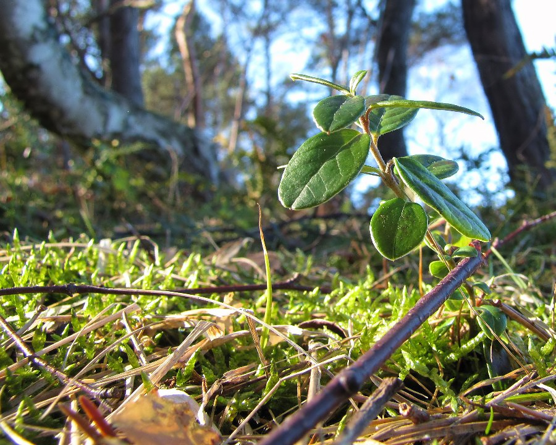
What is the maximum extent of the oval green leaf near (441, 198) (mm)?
26 mm.
